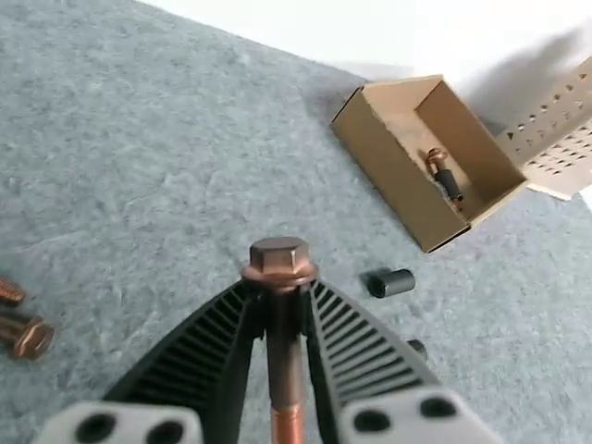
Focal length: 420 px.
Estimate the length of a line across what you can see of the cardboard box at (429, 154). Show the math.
Physical size ≈ 15.2 cm
Edges: (375, 83), (480, 221)
Size in the image = √((480 − 375)² + (221 − 83)²) = 173 px
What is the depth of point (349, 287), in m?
0.305
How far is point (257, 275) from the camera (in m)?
0.116
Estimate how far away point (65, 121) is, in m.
0.265
